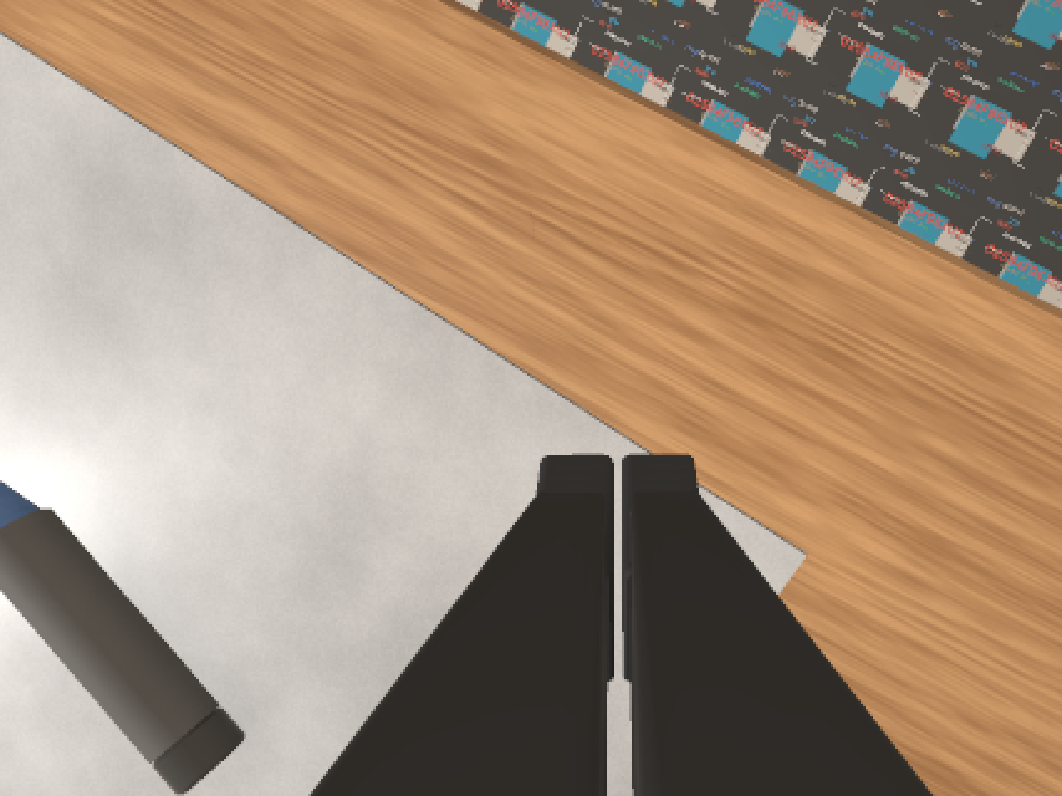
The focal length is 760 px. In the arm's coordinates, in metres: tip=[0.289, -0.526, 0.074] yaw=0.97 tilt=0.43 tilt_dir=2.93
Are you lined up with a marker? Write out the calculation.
Marker: at (90, 625)
Going straight down, the gripper lands at: (668, 415)
Gap right in the image ≈ -0.138 m
Gap up in the image ≈ -0.052 m
Image right, in the arm's axes = (cos(yaw), sin(yaw)) = (cos(0.97), sin(0.97)) = (0.565, 0.825)
Image up, in the arm's axes = (-sin(yaw), cos(yaw)) = (-0.825, 0.565)
Move = gap right · image right + gap up · image up = -0.138 · (0.565, 0.825) + (-0.052) · (-0.825, 0.565) = (-0.035, -0.143) m
New position = tip + move = (0.289, -0.526) + (-0.035, -0.143) = (0.254, -0.669) m
Distance to move = √((-0.035)² + (-0.143)²) = 0.147 m
Lined up (within 0.02 m)? 0.147 ≥ 0.02, so no
